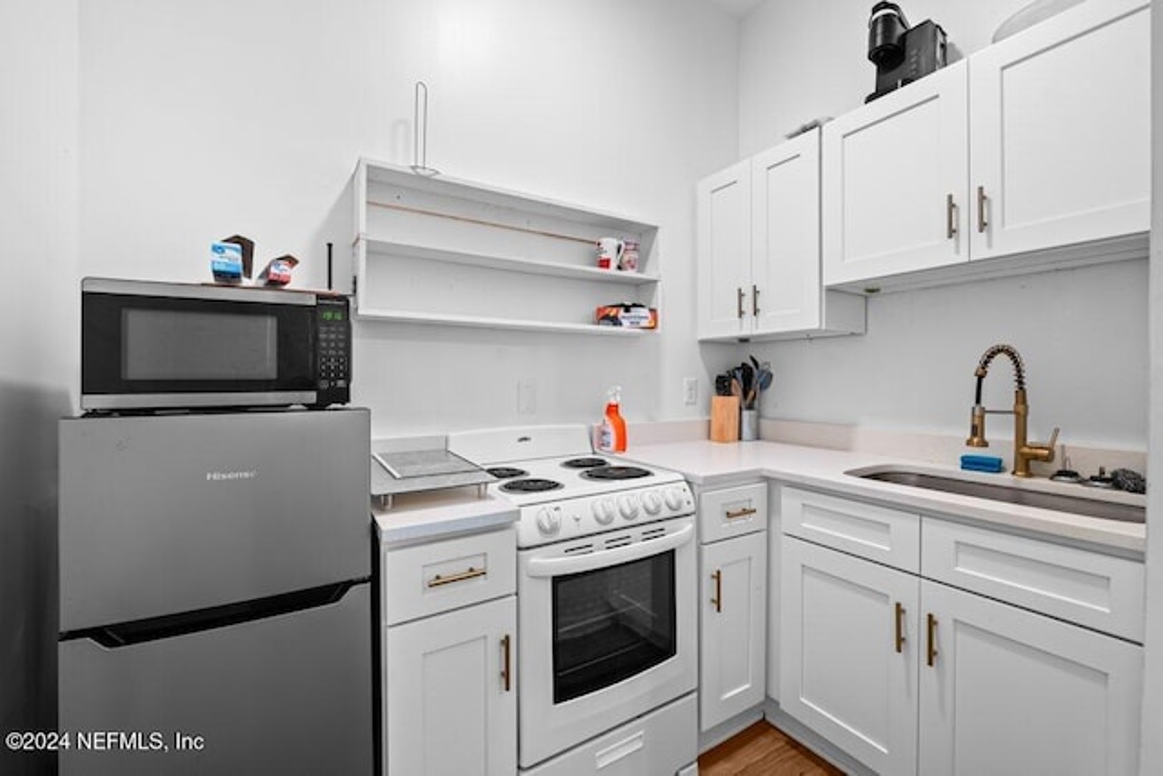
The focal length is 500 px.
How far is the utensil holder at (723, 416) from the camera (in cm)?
244.5
